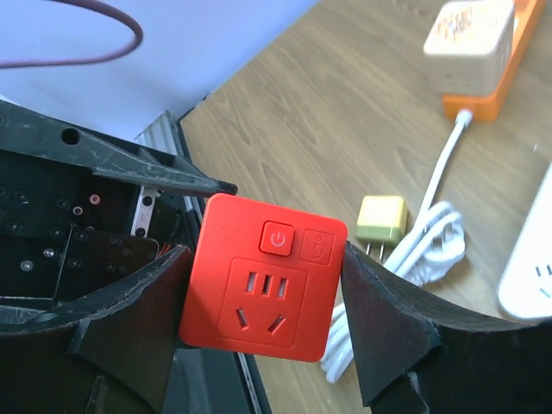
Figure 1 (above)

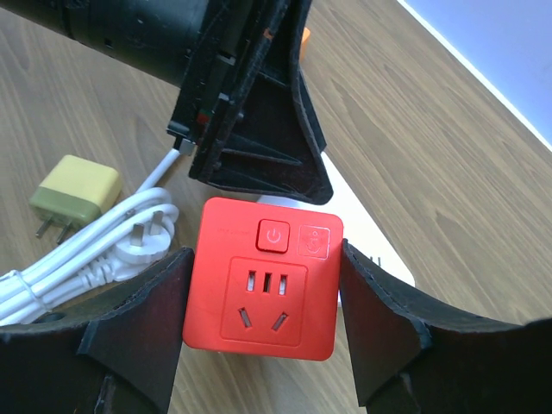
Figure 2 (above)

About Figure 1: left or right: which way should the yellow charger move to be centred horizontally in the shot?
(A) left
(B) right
A
